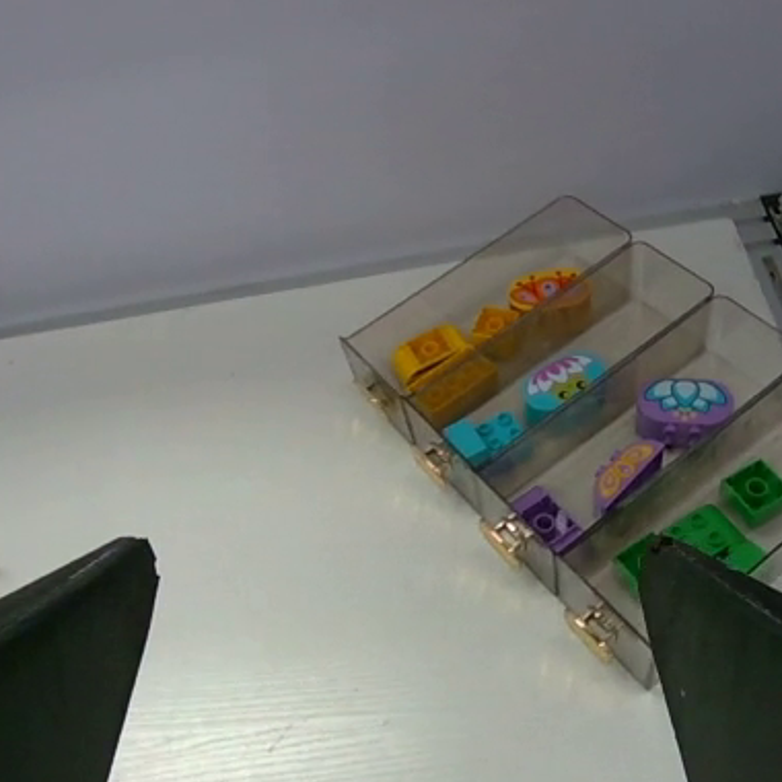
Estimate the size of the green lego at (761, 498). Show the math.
True size ≈ 3.6 cm
Edge pixels: (738, 472), (776, 515)
Size in the image = sqrt((776 - 738)^2 + (515 - 472)^2) = 57 px
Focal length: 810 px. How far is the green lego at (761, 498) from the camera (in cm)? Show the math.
Depth = focal length * true size / size in the image = 810 * 3.6 / 57 = 51.2 cm
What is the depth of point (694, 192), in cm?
70.6
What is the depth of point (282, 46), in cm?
59.3
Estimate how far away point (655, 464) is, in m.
0.542
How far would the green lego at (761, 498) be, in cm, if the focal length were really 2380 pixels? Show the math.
Depth = focal length * true size / size in the image = 2380 * 3.6 / 57 = 150.3 cm
